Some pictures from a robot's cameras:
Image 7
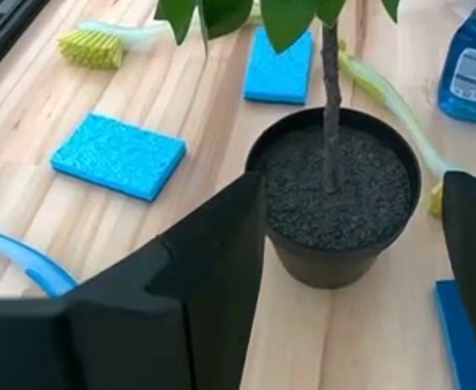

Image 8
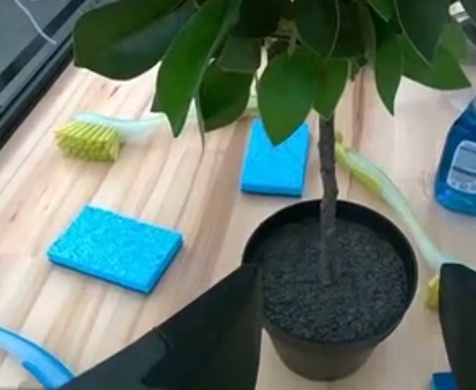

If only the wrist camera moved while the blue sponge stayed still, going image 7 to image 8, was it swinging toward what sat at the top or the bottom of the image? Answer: the top
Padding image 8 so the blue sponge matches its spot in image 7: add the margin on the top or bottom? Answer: bottom
